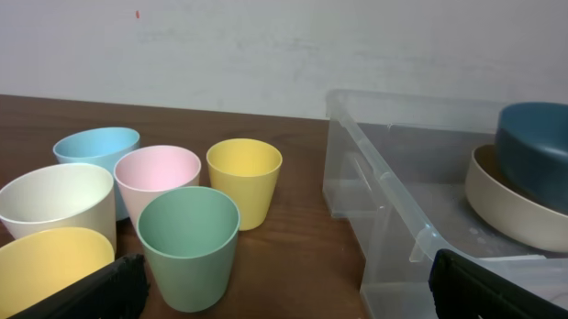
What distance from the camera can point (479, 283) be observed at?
0.072 metres

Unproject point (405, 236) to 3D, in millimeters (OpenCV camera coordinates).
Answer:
(80, 51, 195)

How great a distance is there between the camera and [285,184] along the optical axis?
1.386 feet

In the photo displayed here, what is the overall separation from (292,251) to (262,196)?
0.222ft

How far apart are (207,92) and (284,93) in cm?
15.4

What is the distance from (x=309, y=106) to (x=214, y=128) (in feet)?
0.657

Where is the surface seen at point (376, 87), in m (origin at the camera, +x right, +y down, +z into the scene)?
(0.185, -0.144, 0.596)

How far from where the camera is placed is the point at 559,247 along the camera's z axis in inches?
11.78

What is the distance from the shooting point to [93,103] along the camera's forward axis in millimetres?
591

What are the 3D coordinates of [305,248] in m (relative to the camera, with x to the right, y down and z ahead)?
(0.023, 0.098, 0.324)

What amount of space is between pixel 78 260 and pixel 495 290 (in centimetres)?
24.5

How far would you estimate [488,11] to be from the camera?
1.728ft

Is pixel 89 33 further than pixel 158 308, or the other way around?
pixel 89 33

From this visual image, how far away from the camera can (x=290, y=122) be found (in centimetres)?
61.3

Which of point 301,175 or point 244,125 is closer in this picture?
point 301,175

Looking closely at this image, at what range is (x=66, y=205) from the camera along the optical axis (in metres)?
0.272

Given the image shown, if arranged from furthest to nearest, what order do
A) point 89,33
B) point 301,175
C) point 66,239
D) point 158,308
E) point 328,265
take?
point 89,33 > point 301,175 > point 328,265 > point 158,308 > point 66,239

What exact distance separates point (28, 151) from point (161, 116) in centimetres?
21.0

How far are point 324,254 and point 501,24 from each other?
21.23 inches

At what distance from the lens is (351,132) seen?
10.64 inches

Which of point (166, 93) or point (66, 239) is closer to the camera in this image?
point (66, 239)

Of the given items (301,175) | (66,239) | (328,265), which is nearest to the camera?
(66,239)

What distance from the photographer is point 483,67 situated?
57.7 centimetres
